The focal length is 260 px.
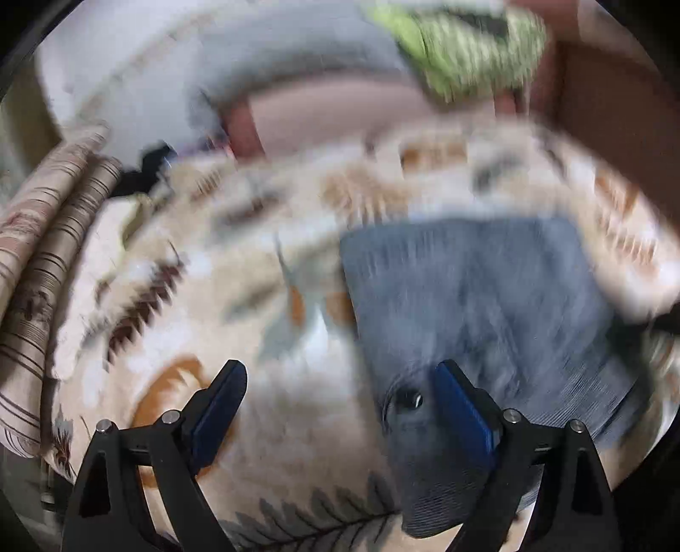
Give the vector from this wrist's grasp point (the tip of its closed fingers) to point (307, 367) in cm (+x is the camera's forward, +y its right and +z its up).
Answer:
(6.4, -2.4, -2.4)

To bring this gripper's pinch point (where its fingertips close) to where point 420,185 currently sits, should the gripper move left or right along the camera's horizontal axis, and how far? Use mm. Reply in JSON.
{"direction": "right", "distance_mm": 114}

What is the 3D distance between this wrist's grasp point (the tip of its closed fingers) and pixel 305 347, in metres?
0.08

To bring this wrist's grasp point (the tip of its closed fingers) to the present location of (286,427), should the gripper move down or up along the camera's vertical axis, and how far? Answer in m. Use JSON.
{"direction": "down", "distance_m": 0.062}

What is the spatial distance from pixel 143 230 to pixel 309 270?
458 millimetres

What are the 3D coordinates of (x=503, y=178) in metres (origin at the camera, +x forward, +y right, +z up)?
(0.307, 0.245, 0.169)

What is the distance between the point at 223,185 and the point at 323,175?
0.24 meters

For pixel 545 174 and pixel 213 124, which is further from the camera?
pixel 213 124

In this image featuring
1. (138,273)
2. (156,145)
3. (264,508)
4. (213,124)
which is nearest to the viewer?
(264,508)

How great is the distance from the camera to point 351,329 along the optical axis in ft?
0.69

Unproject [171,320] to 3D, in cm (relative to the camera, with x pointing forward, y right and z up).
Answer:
(25.6, -19.3, -3.4)

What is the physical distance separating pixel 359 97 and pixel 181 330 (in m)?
0.60

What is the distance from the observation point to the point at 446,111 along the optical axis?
0.50 m

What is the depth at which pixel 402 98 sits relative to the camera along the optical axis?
48.8 centimetres

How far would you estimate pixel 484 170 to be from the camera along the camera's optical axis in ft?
1.09

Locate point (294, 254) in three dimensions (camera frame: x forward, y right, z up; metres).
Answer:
(0.283, -0.049, 0.041)

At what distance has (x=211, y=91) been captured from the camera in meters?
0.44

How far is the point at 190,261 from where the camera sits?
1.062ft

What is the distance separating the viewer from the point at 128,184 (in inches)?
19.45

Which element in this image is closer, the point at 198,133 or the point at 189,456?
the point at 189,456

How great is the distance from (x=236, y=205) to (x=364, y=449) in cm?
40.5

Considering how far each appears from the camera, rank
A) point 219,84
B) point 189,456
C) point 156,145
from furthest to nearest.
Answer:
point 156,145, point 219,84, point 189,456

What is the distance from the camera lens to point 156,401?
0.623 feet

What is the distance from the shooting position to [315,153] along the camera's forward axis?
48.6 cm

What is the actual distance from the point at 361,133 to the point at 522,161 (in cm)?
38.0

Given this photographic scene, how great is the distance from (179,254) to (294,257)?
0.20m
